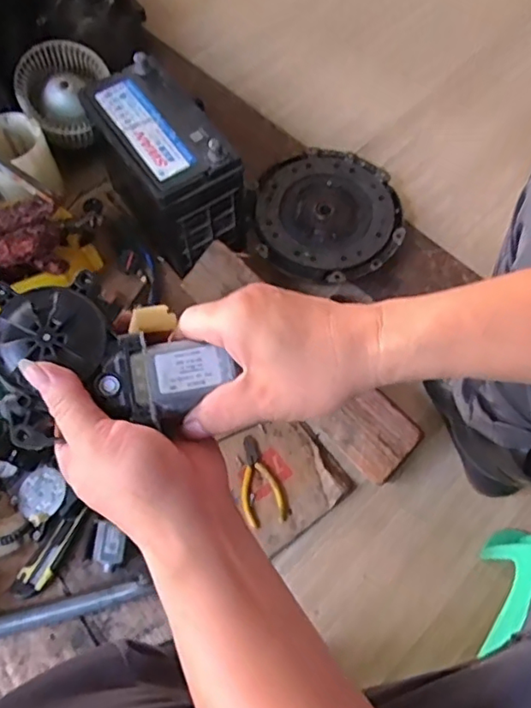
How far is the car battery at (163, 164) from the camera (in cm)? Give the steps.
Edge pixels: (114, 73), (236, 248)
Real size ~ 31.0 cm
Apparent size = sqrt((236 - 114)**2 + (248 - 73)**2) = 213 px
Focal length ~ 570 px
Distance from the camera = focal length * real size / apparent size = 570 * 31.0 / 213 = 83.0 cm
